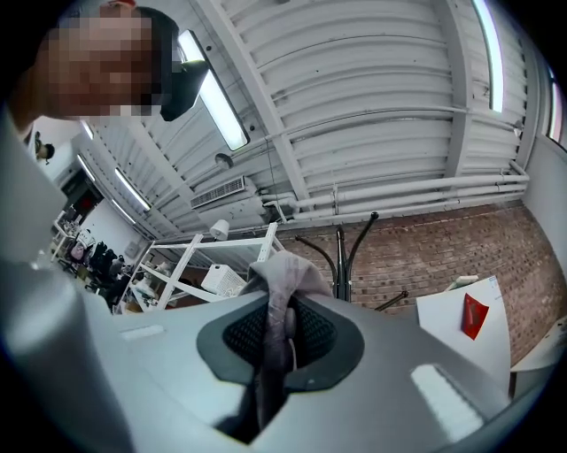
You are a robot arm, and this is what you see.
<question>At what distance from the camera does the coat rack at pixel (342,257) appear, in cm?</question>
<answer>41.1 centimeters</answer>
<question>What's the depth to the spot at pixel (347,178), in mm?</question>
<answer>1469 millimeters</answer>
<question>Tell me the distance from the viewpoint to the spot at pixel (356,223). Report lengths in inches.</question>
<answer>57.1 inches</answer>
